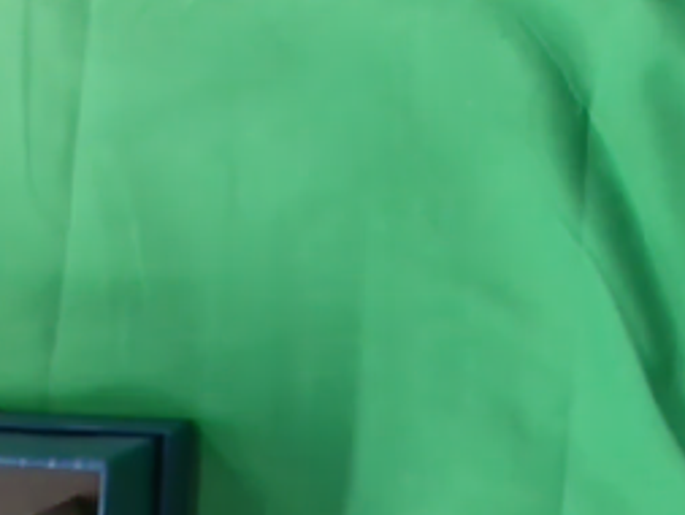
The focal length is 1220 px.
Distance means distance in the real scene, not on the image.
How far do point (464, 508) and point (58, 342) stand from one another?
0.496ft

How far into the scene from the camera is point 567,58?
41.7cm

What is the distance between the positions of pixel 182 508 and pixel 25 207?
0.385ft

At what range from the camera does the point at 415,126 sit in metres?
0.425

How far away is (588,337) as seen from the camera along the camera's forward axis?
414 millimetres

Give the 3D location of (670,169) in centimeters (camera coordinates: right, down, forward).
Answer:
(11.2, -3.1, 41.1)

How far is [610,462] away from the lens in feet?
1.351

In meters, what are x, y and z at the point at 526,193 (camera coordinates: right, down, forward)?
(0.063, -0.022, 0.418)

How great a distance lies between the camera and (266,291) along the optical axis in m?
0.431

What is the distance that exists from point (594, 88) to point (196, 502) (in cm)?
19.8

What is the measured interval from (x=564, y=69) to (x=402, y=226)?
0.257 ft

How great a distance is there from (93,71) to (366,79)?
0.309 feet

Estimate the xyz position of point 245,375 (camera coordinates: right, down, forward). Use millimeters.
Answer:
(-33, 41, 431)

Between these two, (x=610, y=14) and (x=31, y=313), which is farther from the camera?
(x=31, y=313)

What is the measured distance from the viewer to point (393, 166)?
0.426 metres

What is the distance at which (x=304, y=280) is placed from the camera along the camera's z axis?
0.429 m

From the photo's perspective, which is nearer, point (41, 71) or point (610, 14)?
point (610, 14)

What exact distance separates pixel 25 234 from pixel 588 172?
19.6 centimetres

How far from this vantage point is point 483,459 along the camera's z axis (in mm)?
419

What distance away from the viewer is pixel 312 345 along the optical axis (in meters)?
0.428
